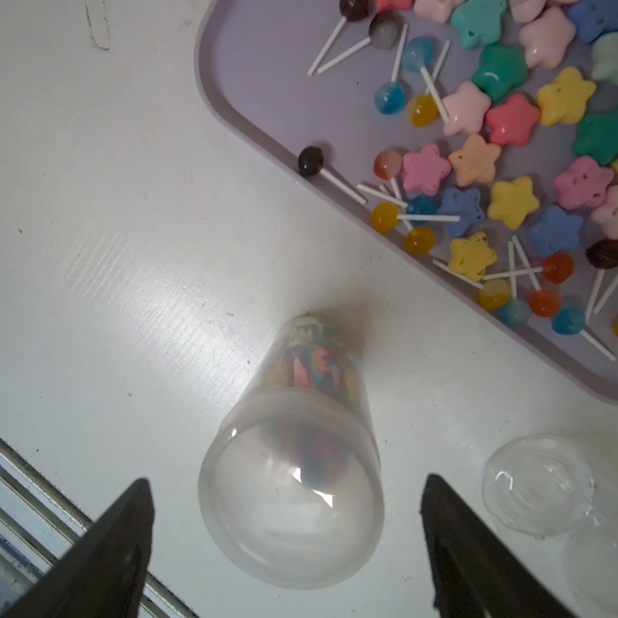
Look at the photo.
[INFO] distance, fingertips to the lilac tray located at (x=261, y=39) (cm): 20.3
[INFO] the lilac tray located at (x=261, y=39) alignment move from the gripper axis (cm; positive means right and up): (-1.1, 12.2)
